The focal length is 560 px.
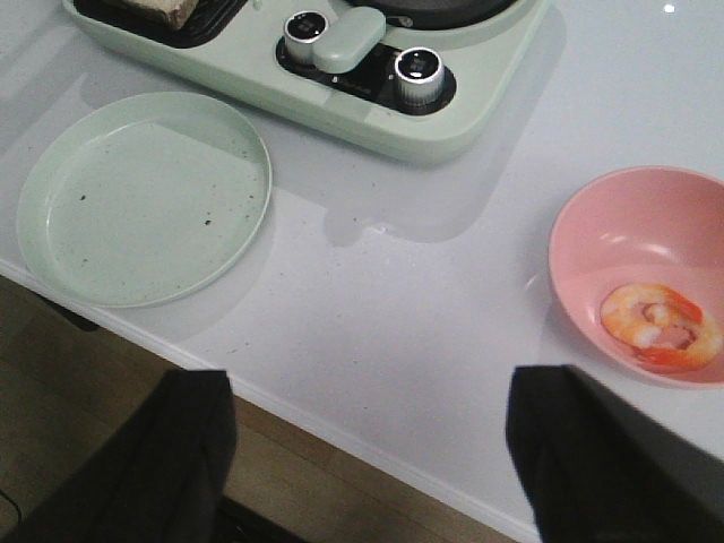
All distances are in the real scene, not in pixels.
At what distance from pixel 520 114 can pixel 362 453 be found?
280 millimetres

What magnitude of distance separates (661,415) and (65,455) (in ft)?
3.750

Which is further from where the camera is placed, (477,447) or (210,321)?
(210,321)

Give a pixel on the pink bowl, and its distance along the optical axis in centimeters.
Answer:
[588, 243], 35.5 centimeters

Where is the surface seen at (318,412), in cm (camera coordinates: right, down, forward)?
(-2.5, 9.5, 34.4)

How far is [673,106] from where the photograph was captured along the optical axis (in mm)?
431

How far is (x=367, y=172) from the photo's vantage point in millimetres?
422

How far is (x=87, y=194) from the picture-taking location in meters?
0.426

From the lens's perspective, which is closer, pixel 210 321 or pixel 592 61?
pixel 210 321

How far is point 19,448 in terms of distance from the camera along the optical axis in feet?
3.727

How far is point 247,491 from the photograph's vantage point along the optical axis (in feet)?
3.405

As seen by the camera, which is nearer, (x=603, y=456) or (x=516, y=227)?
(x=603, y=456)

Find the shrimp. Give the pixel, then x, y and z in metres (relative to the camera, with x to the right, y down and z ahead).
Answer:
(662, 326), at (0.181, 0.040, 0.335)

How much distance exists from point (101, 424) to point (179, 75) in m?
0.936

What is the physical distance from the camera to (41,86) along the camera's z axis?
19.22 inches

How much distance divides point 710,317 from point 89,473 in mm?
353

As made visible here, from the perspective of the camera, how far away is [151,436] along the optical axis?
8.7cm

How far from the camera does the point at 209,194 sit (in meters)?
0.416

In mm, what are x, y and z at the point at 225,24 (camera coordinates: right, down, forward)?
(-100, -175, 420)
